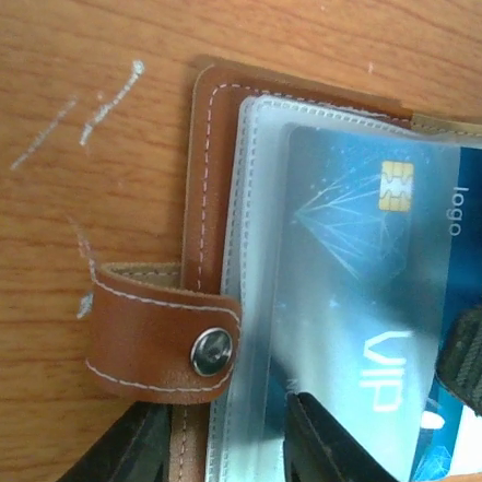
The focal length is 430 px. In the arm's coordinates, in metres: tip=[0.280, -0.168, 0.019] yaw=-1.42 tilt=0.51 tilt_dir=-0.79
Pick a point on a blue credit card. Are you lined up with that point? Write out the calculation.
Blue credit card: at (365, 284)
Where the gripper would land: (225, 420)
Offset right in the picture ~ 0.032 m
Offset up in the picture ~ 0.030 m
Picture right, in the arm's axes = (cos(yaw), sin(yaw)) = (cos(-1.42), sin(-1.42)) = (0.150, -0.989)
Picture up, in the arm's axes = (-sin(yaw), cos(yaw)) = (0.989, 0.150)
Move = offset right * picture right + offset up * picture up = 0.032 * (0.150, -0.989) + 0.030 * (0.989, 0.150) = (0.034, -0.027) m
Target = tip + move = (0.280, -0.168) + (0.034, -0.027) = (0.314, -0.195) m
Length of the move = sqrt(0.034**2 + (-0.027)**2) = 0.043 m
Lined up (within 0.02 m)? 0.043 >= 0.02, so no
